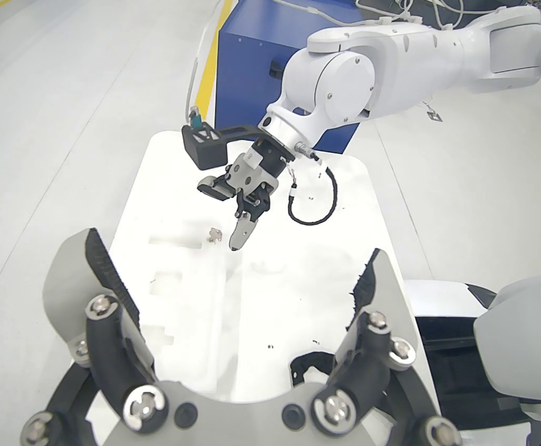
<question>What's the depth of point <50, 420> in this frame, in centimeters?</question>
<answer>5.2</answer>
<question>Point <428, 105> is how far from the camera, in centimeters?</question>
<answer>258.0</answer>
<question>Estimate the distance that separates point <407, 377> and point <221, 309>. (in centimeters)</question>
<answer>35.6</answer>
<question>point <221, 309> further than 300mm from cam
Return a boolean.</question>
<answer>True</answer>
